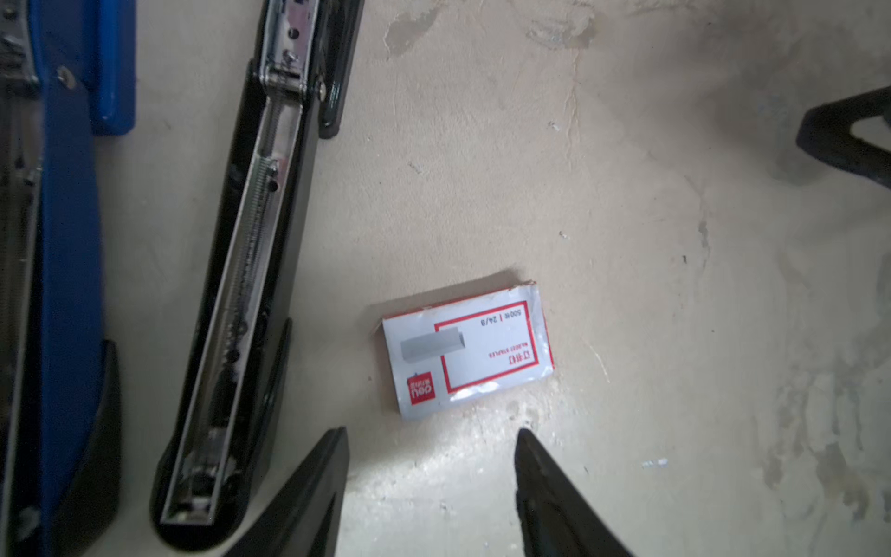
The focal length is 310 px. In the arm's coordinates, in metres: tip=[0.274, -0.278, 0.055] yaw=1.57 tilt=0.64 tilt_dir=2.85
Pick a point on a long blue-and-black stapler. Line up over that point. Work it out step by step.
Long blue-and-black stapler: at (70, 251)
Going straight down, the gripper lands at: (408, 418)
Error right in the image ≈ -0.109 m
Error up in the image ≈ 0.057 m
Image right, in the arm's axes = (cos(yaw), sin(yaw)) = (cos(1.57), sin(1.57)) = (0.001, 1.000)
Image up, in the arm's axes = (-sin(yaw), cos(yaw)) = (-1.000, 0.001)
Move = error right × image right + error up × image up = -0.109 × (0.001, 1.000) + 0.057 × (-1.000, 0.001) = (-0.057, -0.109) m
New position = tip + move = (0.274, -0.278) + (-0.057, -0.109) = (0.217, -0.387) m
Length of the move = √((-0.057)² + (-0.109)²) = 0.123 m
Lined up before the move (within 0.02 m)? 0.123 ≥ 0.02, so no
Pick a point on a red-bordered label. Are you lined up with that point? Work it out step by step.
Red-bordered label: at (465, 349)
Going straight down, the gripper lands at: (408, 418)
Error right in the image ≈ 0.024 m
Error up in the image ≈ 0.025 m
Image right, in the arm's axes = (cos(yaw), sin(yaw)) = (cos(1.57), sin(1.57)) = (0.001, 1.000)
Image up, in the arm's axes = (-sin(yaw), cos(yaw)) = (-1.000, 0.001)
Move = error right × image right + error up × image up = 0.024 × (0.001, 1.000) + 0.025 × (-1.000, 0.001) = (-0.025, 0.024) m
New position = tip + move = (0.274, -0.278) + (-0.025, 0.024) = (0.249, -0.254) m
Length of the move = √((-0.025)² + 0.024²) = 0.035 m
Lined up (within 0.02 m)? 0.035 ≥ 0.02, so no
